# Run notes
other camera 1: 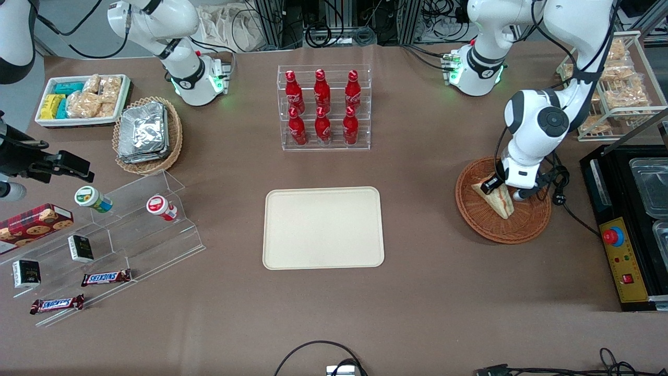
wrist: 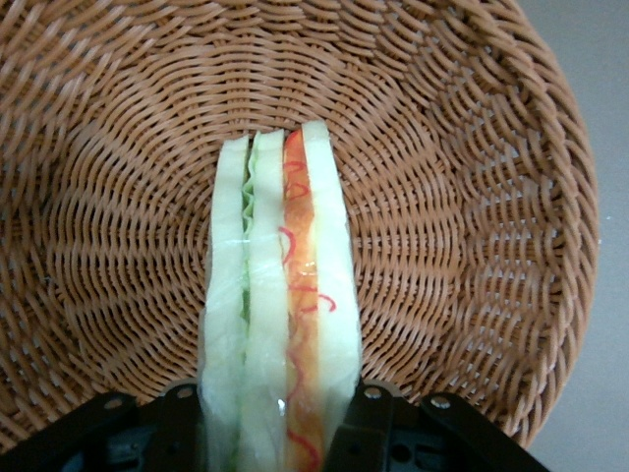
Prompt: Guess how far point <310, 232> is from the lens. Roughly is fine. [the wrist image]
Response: About 13 cm

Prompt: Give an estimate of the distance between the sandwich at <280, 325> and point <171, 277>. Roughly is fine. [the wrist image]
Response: About 10 cm

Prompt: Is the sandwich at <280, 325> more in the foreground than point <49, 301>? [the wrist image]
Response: Yes

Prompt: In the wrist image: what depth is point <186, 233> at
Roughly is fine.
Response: About 19 cm

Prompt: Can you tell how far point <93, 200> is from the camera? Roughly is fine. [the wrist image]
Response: About 19 cm

